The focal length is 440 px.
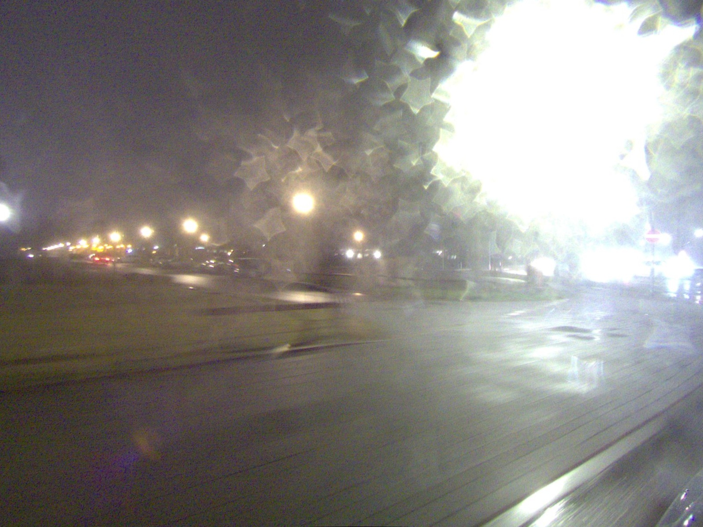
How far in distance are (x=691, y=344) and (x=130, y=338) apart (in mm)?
9327

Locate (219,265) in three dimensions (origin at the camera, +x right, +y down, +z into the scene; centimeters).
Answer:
(-1201, 13, 4002)

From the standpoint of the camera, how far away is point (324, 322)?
352 inches

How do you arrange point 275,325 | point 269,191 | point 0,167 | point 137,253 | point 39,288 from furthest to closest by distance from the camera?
point 137,253
point 0,167
point 269,191
point 39,288
point 275,325

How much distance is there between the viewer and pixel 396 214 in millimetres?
39744

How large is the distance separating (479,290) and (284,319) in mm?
10836

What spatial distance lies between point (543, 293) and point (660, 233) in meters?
6.77

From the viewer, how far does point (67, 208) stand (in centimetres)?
3455

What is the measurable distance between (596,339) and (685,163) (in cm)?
1445

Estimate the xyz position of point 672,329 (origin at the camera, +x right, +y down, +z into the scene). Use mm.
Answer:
(6637, 1309, 8882)

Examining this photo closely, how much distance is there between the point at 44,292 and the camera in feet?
48.9

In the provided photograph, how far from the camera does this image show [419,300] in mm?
14729

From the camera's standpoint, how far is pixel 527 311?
37.8 feet

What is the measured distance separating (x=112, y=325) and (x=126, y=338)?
1473 millimetres

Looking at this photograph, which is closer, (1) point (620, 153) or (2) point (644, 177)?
(2) point (644, 177)

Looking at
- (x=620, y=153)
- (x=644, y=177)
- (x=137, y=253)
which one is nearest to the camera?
(x=644, y=177)

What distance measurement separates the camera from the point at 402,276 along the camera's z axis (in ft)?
67.6

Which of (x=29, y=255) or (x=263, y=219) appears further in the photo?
(x=263, y=219)

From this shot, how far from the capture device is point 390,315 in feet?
34.8

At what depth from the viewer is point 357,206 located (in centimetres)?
3969

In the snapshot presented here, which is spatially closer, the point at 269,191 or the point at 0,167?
the point at 269,191

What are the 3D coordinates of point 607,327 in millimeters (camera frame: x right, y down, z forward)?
(5404, 1303, 9103)

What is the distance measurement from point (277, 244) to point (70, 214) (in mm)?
19826
